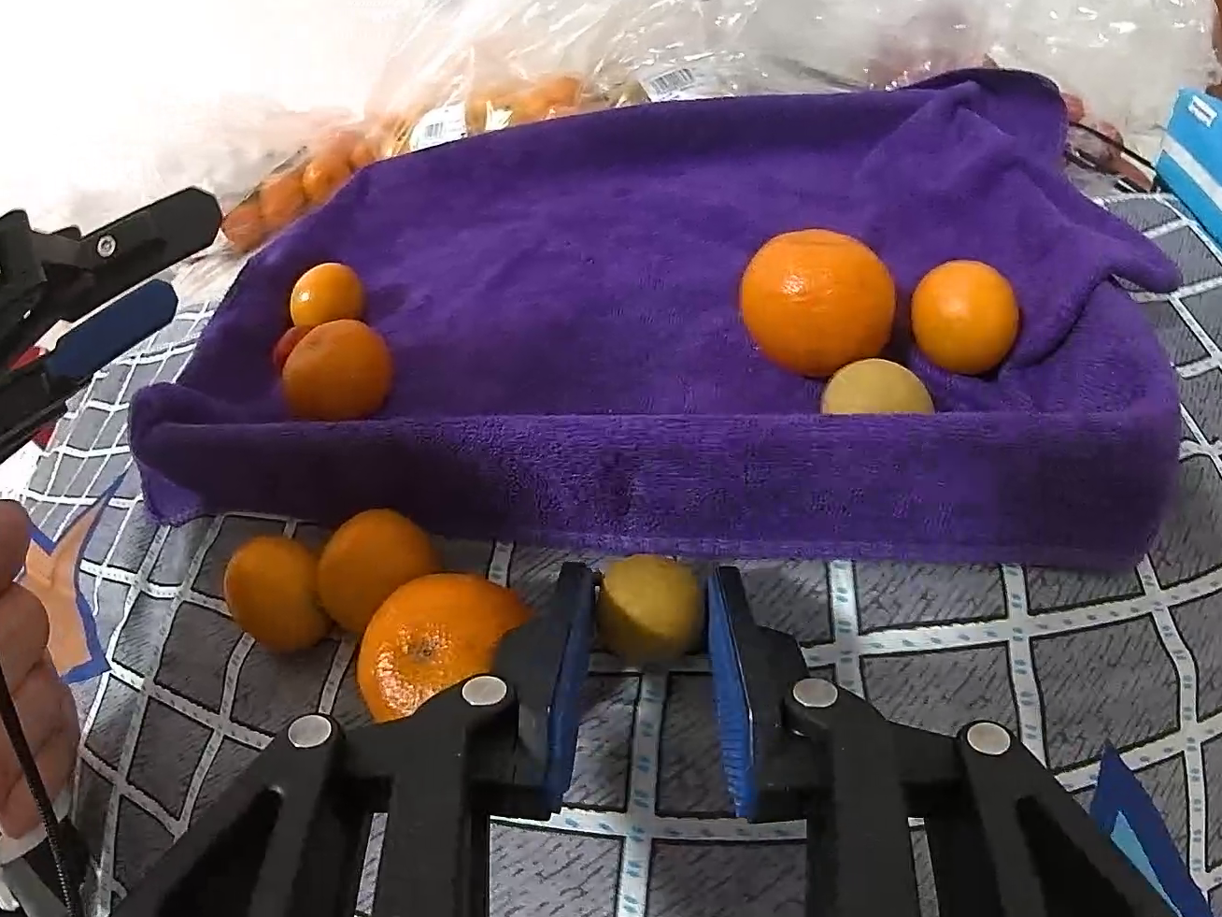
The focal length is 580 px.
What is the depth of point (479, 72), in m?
0.31
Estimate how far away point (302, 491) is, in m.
0.15
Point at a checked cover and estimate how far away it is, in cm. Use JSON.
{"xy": [1059, 640], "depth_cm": 10.0}
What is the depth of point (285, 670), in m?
0.13
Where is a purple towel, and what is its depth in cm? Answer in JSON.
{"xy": [619, 249], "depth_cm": 22.2}
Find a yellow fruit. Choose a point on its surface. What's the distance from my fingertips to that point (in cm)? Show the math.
Where the fingertips would meet: at (654, 595), depth: about 12.9 cm
Yellow fruit: at (648, 614), depth: about 10.5 cm
Ahead = object depth - fingertip depth = 10.5 - 12.9 = -2.4 cm
Right of the fingertips: about -0.1 cm
Down from the fingertips: about -0.3 cm
Straight-line distance = sqrt(ahead^2 + right^2 + down^2) = sqrt((-2.4)^2 + (-0.1)^2 + (-0.3)^2) = 2.4 cm
